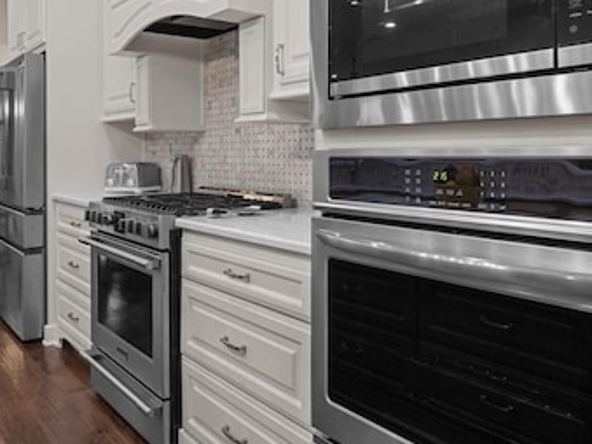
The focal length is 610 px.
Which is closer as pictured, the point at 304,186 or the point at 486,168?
the point at 486,168

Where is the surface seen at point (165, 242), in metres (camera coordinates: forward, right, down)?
(2.17, -0.48, 0.07)

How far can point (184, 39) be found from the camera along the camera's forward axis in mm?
3100

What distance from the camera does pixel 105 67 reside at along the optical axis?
362 centimetres

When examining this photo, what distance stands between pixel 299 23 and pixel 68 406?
6.34 feet

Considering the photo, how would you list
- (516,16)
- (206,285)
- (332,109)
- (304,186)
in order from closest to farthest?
1. (516,16)
2. (332,109)
3. (206,285)
4. (304,186)

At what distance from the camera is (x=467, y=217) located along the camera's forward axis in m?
1.16

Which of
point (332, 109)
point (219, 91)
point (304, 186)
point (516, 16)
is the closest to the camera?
point (516, 16)

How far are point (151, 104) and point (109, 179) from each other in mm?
667

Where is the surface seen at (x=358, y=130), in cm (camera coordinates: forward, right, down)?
(141, 14, -21)

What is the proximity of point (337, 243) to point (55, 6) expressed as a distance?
2.88 meters

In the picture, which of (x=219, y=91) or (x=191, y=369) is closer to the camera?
(x=191, y=369)

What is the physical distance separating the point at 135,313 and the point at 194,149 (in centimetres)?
125

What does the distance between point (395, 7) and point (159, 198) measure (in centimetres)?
180

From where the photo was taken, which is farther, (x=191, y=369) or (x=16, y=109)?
(x=16, y=109)

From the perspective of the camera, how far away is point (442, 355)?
4.04 feet

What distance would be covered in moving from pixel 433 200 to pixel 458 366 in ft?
1.05

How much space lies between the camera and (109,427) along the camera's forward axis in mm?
2486

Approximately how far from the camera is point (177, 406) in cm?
223

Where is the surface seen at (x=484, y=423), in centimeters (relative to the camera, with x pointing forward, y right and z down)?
(116, 34, 37)

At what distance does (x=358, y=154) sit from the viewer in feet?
4.54

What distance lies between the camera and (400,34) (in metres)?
1.28

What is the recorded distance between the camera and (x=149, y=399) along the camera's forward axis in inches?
90.3
